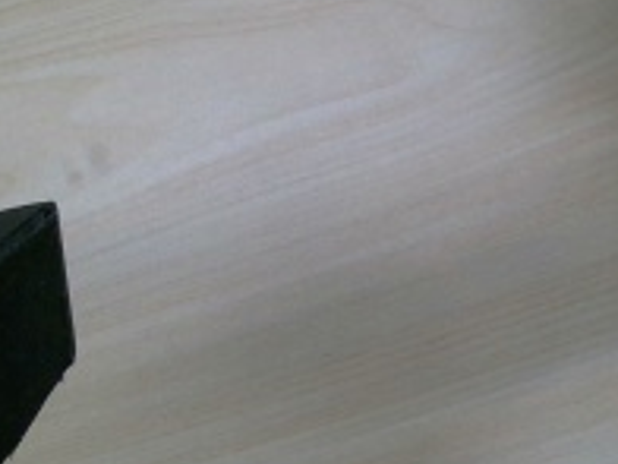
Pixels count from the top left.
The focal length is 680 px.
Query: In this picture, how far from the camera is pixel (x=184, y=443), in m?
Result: Approximately 0.173 m
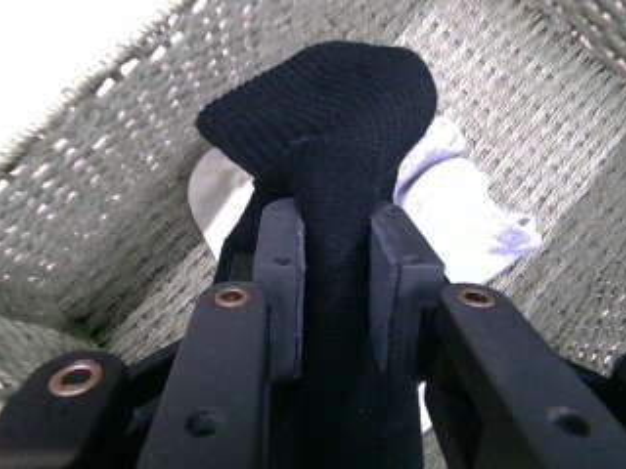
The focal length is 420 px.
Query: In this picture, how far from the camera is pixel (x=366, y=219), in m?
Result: Approximately 0.102 m
